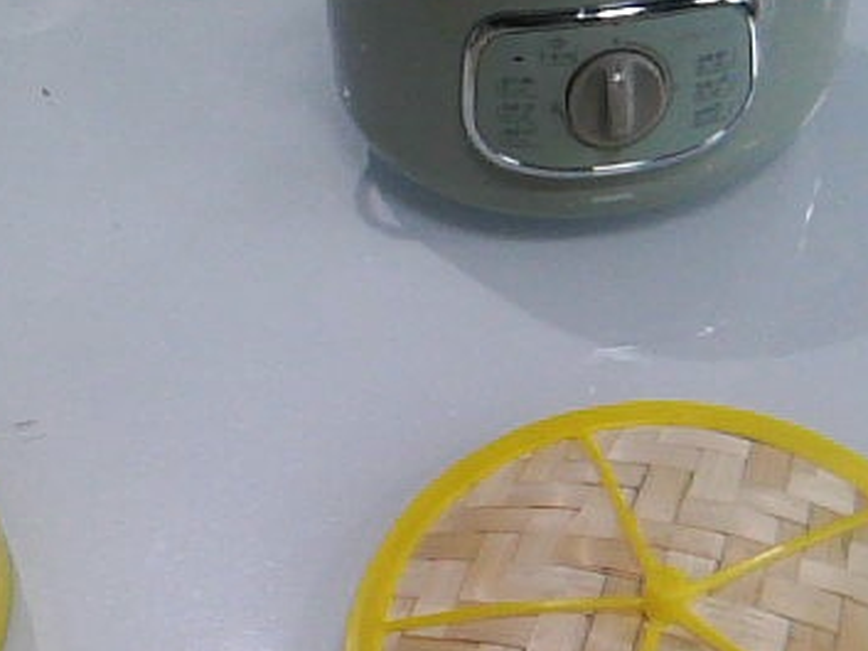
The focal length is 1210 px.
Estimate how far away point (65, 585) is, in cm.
47.5
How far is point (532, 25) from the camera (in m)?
0.47
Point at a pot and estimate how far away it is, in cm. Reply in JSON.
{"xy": [529, 70], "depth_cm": 48.4}
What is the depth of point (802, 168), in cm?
57.9
